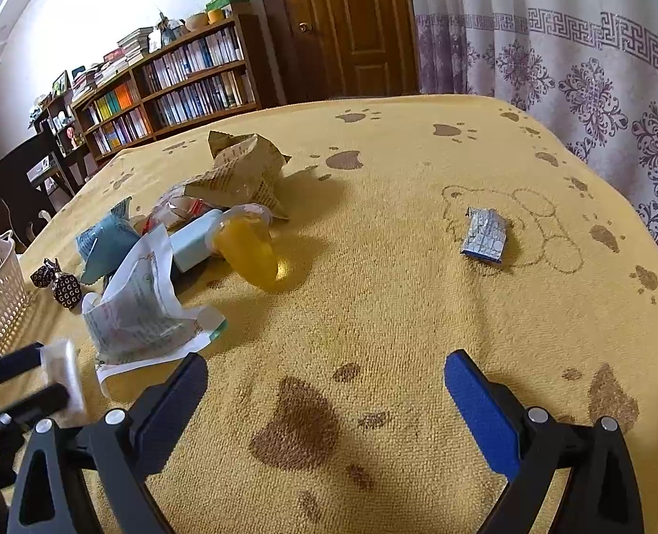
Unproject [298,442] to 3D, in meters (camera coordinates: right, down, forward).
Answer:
(-0.013, 0.076, 0.111)

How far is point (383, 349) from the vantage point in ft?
0.450

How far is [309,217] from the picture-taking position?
0.720 feet

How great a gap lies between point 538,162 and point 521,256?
0.525ft

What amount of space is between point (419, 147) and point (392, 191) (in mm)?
92

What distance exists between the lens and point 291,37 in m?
1.238

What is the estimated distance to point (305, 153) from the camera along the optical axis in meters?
0.304

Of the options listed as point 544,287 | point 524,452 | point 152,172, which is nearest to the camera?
point 524,452

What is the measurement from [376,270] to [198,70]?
1748 mm

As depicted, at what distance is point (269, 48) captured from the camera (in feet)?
4.217

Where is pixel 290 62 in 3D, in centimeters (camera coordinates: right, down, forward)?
(-20.9, -114.6, 135.5)

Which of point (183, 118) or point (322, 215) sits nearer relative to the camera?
point (322, 215)

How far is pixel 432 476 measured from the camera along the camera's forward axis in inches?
3.60

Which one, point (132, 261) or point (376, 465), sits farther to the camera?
point (132, 261)

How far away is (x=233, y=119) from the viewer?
458mm

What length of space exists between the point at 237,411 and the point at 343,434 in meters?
0.052

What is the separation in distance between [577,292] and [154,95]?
2.046 meters

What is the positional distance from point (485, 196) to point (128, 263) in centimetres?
26.0

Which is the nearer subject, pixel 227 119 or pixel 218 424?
pixel 218 424

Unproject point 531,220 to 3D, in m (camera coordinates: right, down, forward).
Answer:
(0.152, -0.035, 0.181)

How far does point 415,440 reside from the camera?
104 millimetres

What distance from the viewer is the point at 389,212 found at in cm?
20.9

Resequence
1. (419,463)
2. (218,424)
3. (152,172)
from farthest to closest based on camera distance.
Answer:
1. (152,172)
2. (218,424)
3. (419,463)
